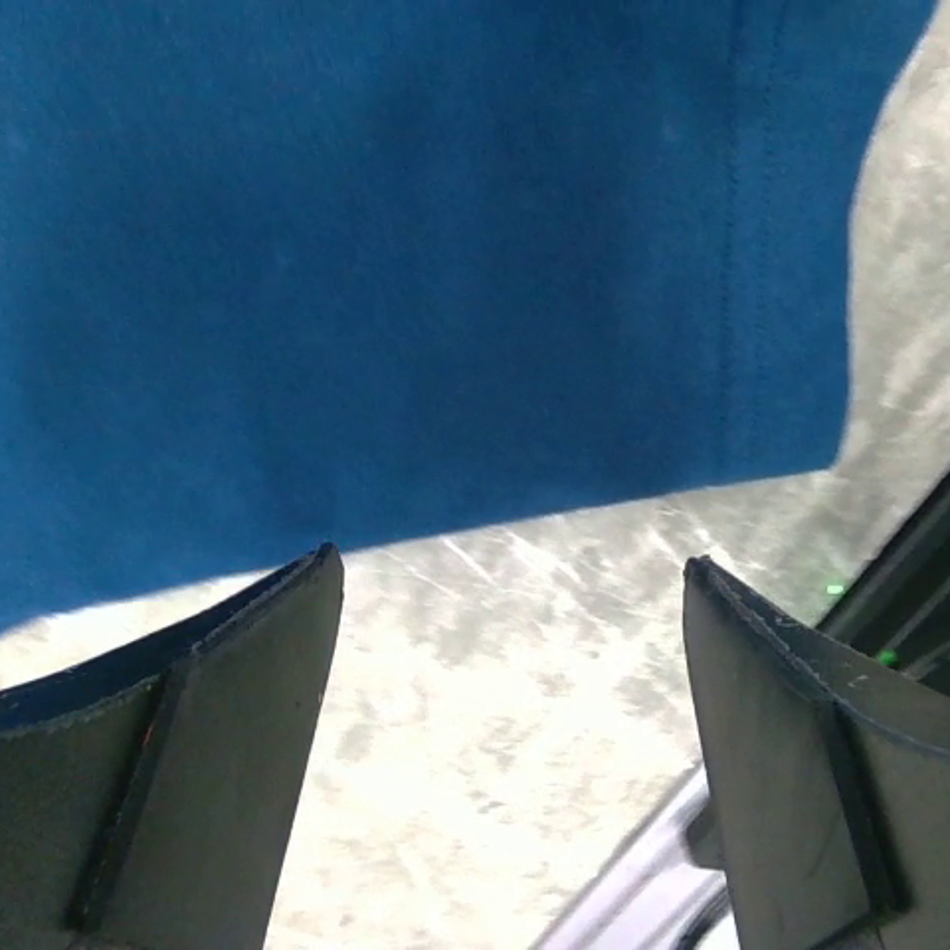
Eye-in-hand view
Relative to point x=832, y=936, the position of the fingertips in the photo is higher.
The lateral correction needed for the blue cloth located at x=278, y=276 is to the left.
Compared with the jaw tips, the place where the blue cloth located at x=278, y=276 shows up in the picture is higher.
